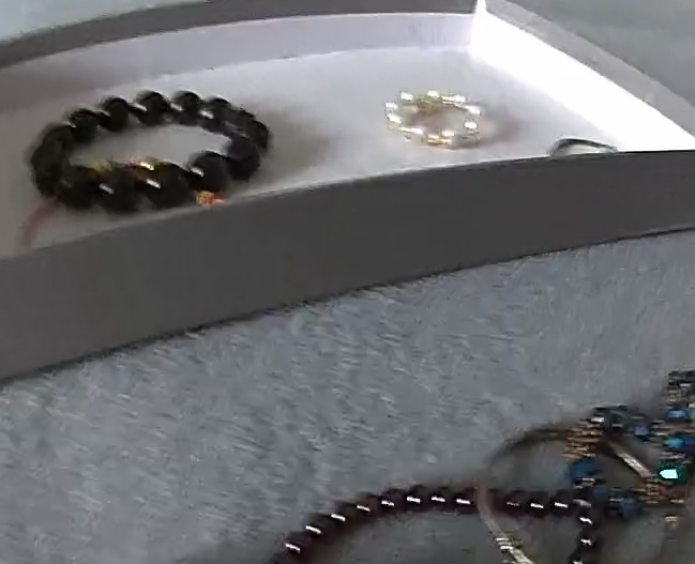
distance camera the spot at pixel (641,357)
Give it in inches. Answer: About 7.0 in from the camera.
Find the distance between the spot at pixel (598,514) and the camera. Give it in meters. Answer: It's about 0.131 m away.
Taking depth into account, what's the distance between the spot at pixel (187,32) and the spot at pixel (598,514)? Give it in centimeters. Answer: Around 27.1 cm, point to point.
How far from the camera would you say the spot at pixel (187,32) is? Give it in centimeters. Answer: Somewhere near 29.8 cm.
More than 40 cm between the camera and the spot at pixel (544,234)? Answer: nope
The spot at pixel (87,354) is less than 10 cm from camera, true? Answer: nope
